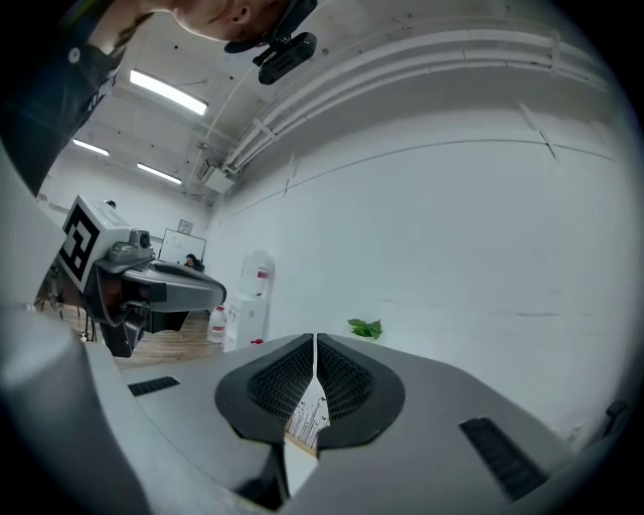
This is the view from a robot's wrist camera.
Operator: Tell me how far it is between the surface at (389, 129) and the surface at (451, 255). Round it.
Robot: 1.18 m
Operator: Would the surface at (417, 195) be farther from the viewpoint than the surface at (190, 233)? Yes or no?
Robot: no
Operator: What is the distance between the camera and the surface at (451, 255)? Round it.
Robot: 0.64 m
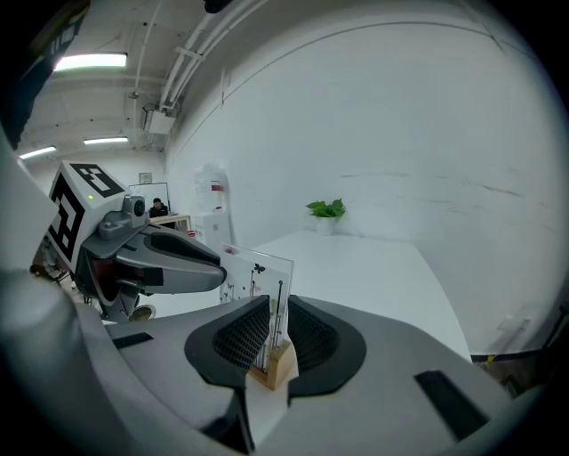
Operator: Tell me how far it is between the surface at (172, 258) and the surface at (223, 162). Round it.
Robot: 1.40 m
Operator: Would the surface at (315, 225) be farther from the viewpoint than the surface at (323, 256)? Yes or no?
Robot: yes
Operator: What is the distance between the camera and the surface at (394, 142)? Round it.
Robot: 0.45 m
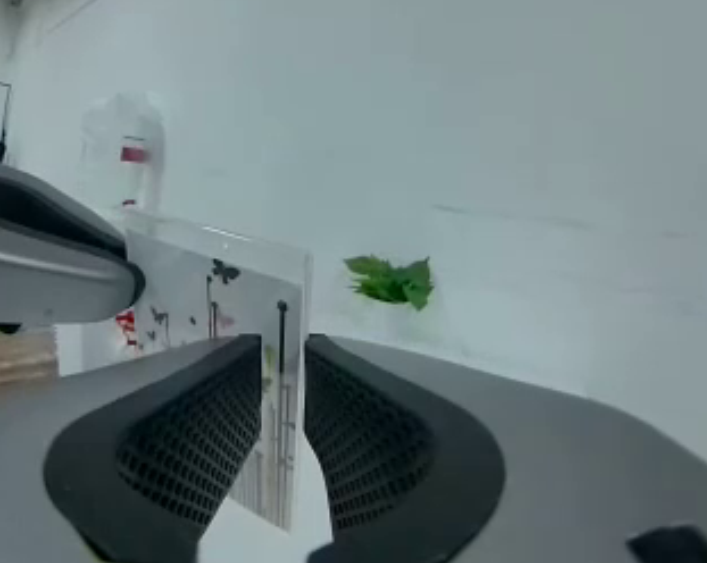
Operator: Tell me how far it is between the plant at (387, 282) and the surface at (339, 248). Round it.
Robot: 0.18 m
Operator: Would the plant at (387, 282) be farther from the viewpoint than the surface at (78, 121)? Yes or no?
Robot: no
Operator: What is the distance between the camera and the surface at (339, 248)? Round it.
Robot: 0.87 m
